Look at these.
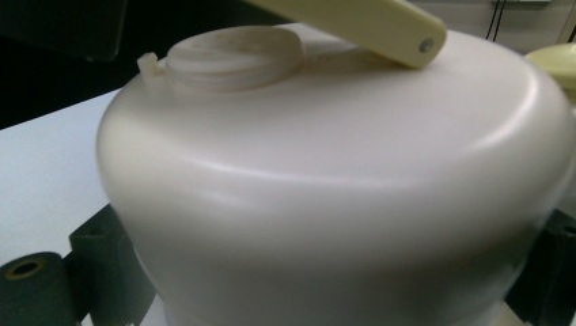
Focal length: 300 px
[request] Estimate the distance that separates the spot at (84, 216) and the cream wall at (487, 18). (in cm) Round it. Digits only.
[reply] 134
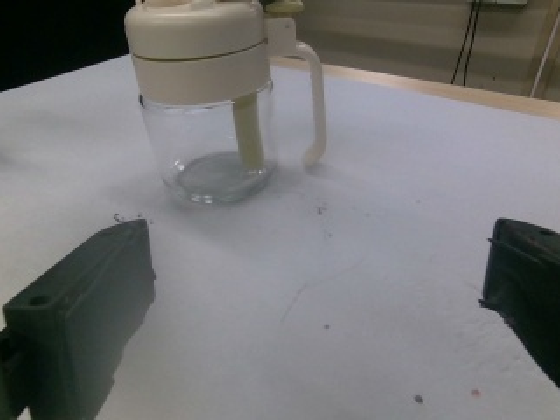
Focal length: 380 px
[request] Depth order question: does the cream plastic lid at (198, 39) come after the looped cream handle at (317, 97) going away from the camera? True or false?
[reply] False
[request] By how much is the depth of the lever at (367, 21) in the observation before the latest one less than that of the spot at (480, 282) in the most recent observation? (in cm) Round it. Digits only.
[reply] 12
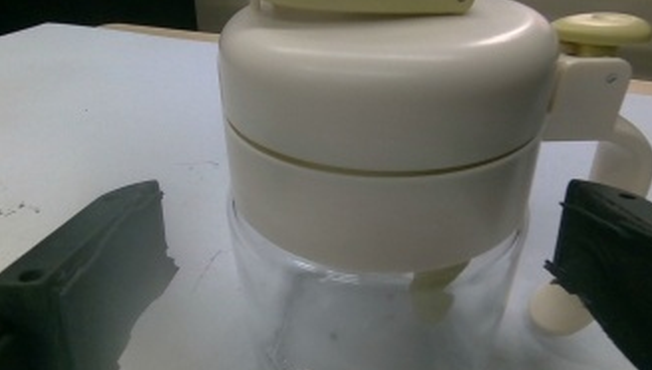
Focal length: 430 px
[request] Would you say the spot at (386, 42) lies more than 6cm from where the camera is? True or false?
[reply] True
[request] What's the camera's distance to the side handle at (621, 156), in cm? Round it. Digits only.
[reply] 12
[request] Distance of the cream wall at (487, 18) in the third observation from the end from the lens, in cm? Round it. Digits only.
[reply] 106
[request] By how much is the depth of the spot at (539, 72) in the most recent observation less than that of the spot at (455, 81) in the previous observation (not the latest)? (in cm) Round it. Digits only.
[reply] 127
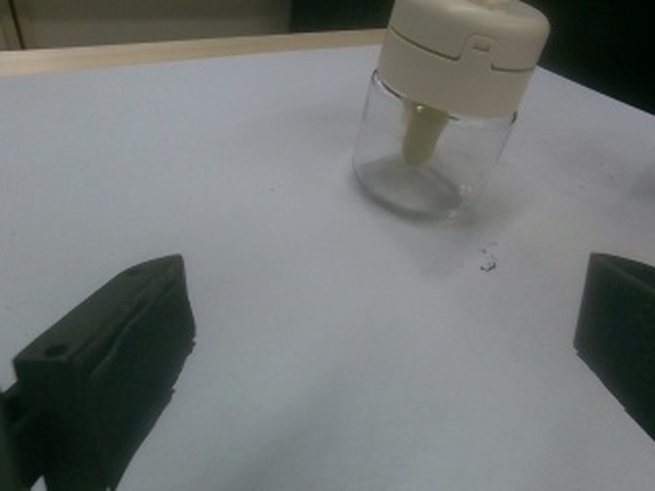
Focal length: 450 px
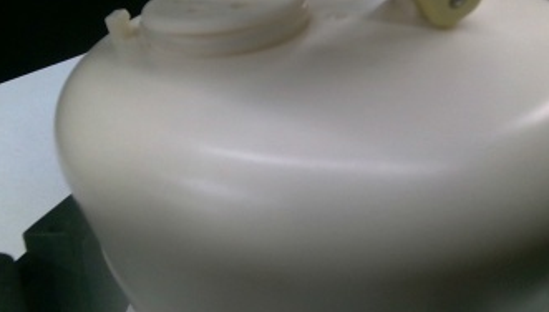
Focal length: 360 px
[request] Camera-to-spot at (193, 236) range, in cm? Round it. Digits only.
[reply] 5
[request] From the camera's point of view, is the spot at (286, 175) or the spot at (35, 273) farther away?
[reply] spot at (35, 273)
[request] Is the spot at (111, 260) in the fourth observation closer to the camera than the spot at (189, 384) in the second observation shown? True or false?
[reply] False
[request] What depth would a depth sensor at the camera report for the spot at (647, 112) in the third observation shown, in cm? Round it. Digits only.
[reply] 31
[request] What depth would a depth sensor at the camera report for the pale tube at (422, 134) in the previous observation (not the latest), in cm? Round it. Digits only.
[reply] 23
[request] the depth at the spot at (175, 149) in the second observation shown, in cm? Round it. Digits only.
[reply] 23
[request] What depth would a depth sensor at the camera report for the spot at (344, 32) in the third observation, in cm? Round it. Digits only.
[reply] 8
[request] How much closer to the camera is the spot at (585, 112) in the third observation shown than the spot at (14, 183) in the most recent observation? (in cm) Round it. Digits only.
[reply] 12
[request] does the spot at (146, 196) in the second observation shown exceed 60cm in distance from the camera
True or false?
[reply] False
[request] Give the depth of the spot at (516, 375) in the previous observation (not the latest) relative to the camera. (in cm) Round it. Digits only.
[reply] 20
